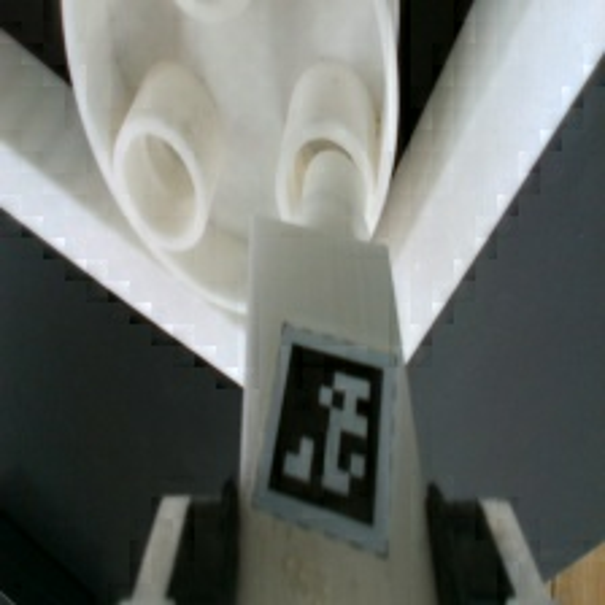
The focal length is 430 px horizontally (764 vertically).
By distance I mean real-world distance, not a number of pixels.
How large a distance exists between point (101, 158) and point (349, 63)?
8.8 cm

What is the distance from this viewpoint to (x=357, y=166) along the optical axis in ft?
0.361

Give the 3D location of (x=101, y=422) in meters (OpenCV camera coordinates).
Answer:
(-0.133, 0.045, 0.277)

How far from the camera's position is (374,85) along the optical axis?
12.0cm

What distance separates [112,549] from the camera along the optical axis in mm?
352

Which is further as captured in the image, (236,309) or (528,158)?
(236,309)

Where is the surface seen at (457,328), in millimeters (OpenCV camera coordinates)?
(70, 8, 197)

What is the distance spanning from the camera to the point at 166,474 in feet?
0.951

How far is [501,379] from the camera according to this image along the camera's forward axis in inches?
8.10

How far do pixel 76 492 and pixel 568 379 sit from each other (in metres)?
0.324

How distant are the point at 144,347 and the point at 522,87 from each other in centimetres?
19.8

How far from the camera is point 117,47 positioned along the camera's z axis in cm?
14.8

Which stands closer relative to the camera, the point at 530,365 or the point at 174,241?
the point at 174,241

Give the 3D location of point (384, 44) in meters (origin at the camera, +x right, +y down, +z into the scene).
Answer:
(0.022, -0.041, 0.122)

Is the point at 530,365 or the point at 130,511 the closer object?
the point at 530,365

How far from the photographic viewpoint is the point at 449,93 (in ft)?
0.461

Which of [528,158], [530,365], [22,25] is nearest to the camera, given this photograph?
[528,158]

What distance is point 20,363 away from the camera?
263 millimetres

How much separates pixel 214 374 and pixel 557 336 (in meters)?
0.171

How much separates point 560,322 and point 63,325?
0.254 m

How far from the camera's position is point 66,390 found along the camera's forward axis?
10.53 inches

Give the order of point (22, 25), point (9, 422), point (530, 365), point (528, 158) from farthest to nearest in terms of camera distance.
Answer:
point (9, 422) → point (530, 365) → point (22, 25) → point (528, 158)

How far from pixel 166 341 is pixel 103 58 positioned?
0.107 meters
